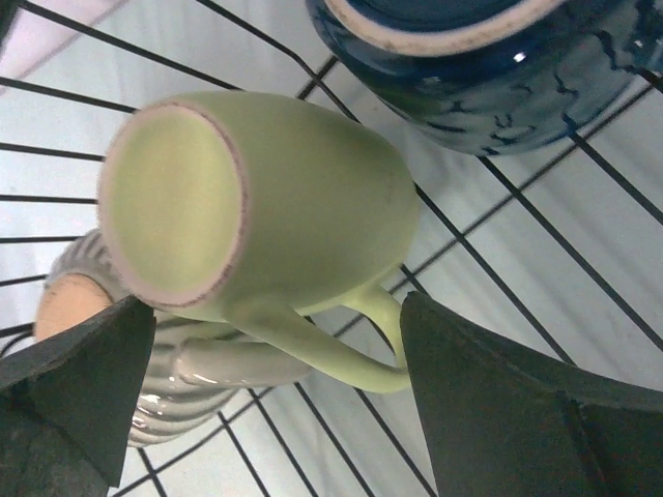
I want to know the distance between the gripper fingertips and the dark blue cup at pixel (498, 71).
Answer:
9.1 centimetres.
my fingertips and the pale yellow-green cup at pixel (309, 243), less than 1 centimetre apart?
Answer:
No.
